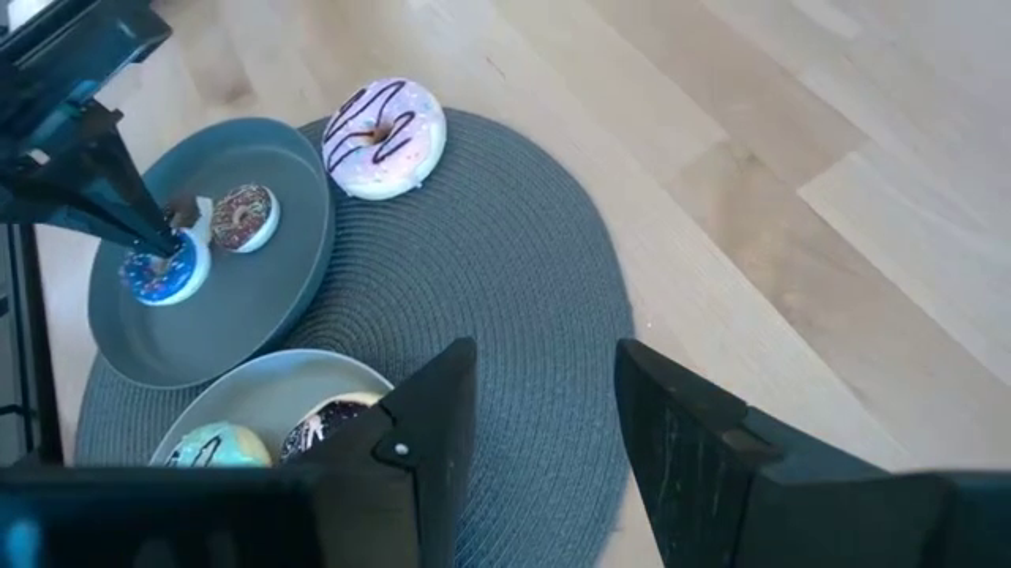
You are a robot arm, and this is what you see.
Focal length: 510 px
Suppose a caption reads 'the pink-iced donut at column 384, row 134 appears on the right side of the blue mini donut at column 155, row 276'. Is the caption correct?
yes

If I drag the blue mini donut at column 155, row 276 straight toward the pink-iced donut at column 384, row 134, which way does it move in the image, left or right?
right

